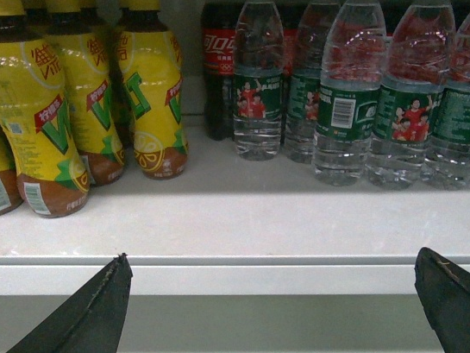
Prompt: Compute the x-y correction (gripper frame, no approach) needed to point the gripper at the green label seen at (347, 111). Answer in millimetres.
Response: Right: 109 millimetres, down: 42 millimetres.

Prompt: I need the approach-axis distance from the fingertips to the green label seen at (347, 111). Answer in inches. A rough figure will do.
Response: 11 inches.

